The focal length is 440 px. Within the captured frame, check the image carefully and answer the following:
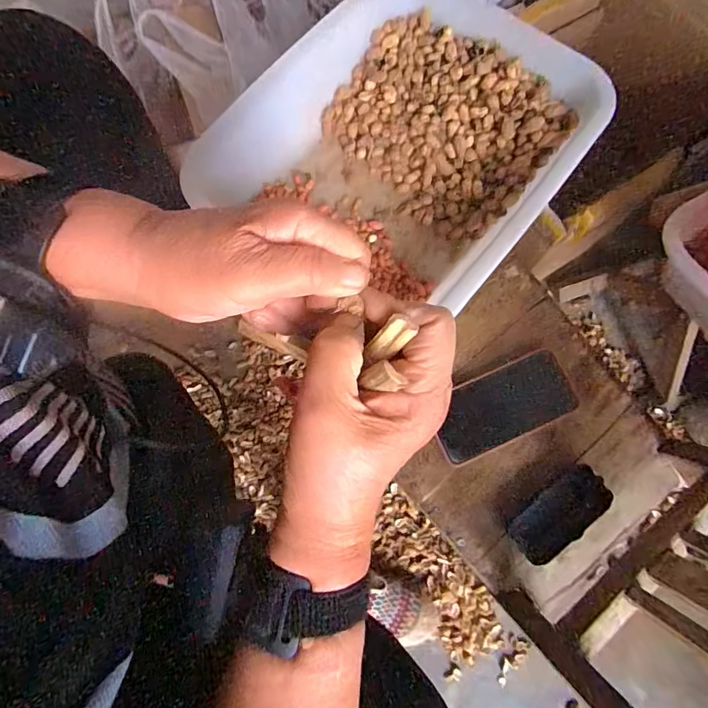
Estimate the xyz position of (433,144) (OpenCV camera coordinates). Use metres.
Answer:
(0.088, -0.233, 0.481)

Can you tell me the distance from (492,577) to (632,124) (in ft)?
2.54

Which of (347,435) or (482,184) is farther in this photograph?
(482,184)

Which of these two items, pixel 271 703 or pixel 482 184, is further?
pixel 482 184

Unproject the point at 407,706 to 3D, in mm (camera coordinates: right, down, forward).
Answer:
(41, 275, 352)

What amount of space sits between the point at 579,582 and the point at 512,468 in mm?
131

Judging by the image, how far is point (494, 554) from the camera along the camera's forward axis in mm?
480

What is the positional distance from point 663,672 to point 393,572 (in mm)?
475

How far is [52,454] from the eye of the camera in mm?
223

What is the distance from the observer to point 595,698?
348 mm

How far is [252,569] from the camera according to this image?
243 mm

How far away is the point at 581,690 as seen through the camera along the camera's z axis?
357 millimetres

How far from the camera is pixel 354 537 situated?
0.706 feet

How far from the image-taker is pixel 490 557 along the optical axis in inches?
18.90

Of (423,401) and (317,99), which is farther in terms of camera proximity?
(317,99)

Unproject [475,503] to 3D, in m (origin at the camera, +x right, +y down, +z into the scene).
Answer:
(0.133, 0.163, 0.488)

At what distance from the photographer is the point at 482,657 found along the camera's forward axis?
721 millimetres

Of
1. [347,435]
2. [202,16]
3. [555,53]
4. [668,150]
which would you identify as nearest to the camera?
[347,435]

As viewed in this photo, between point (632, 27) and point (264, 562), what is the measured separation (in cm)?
94.0

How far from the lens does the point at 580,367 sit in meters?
0.51

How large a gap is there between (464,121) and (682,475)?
46.3cm

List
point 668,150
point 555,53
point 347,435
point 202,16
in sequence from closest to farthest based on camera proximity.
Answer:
point 347,435 < point 555,53 < point 668,150 < point 202,16

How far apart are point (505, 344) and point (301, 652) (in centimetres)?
40.4
